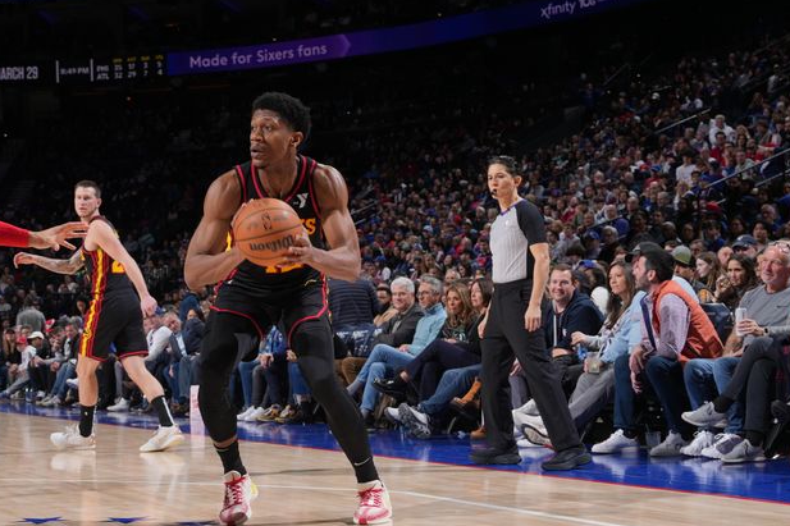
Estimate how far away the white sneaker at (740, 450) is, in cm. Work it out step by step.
Edges: (722, 457), (764, 451)
Actual size parallel to the image plane ≈ 26.0 cm
Size in the image = √((764 − 722)² + (457 − 451)²) = 42 px
Focal length ≈ 1080 px
Depth = focal length × actual size ÷ size in the image = 1080 × 26.0 ÷ 42 = 668.6 cm
